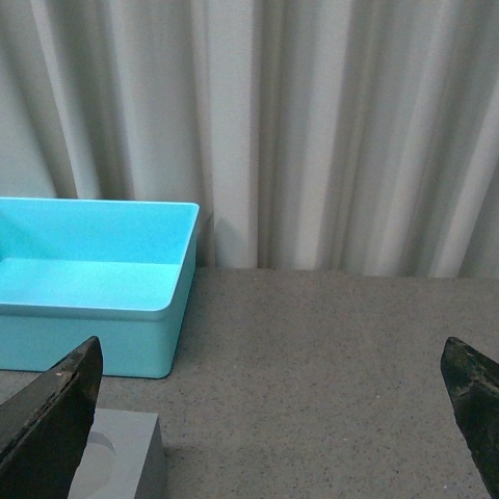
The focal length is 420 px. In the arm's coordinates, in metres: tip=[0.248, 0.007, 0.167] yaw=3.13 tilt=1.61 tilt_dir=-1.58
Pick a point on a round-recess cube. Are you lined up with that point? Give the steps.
Round-recess cube: at (117, 458)
Where the gripper would land if it went straight down: below the image
Gap right in the image ≈ -0.086 m
Gap up in the image ≈ 0.100 m
Image right, in the arm's axes = (cos(yaw), sin(yaw)) = (cos(3.13), sin(3.13)) = (-1.000, 0.012)
Image up, in the arm's axes = (-sin(yaw), cos(yaw)) = (-0.012, -1.000)
Move = gap right * image right + gap up * image up = -0.086 * (-1.000, 0.012) + 0.100 * (-0.012, -1.000) = (0.085, -0.101) m
New position = tip + move = (0.248, 0.007) + (0.085, -0.101) = (0.333, -0.094) m
Distance to move = sqrt(0.085^2 + (-0.101)^2) = 0.132 m
Lined up (within 0.02 m)? 0.132 >= 0.02, so no
